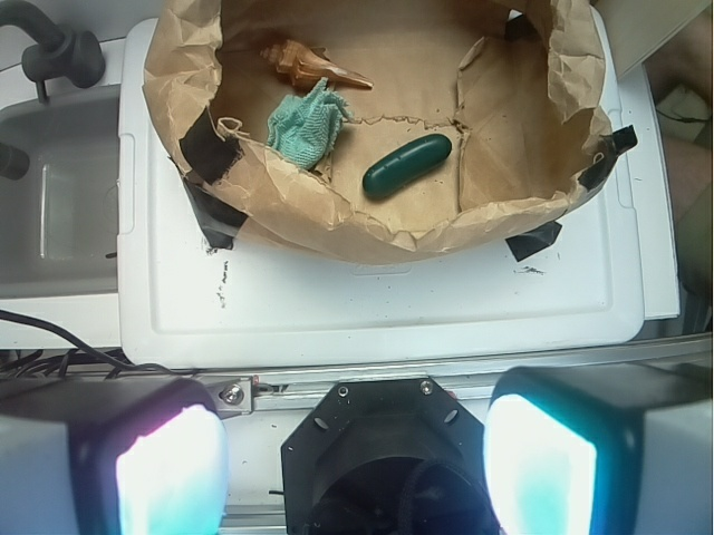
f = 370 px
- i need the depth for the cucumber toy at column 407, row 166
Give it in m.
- Roughly 0.27 m
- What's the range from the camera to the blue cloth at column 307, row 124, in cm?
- Roughly 26 cm
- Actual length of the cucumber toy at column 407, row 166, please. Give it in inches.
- Roughly 3 in
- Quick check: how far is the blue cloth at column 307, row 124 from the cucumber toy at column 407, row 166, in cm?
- Roughly 8 cm
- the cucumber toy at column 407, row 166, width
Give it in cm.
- Roughly 3 cm
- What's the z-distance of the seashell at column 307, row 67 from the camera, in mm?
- Roughly 266 mm
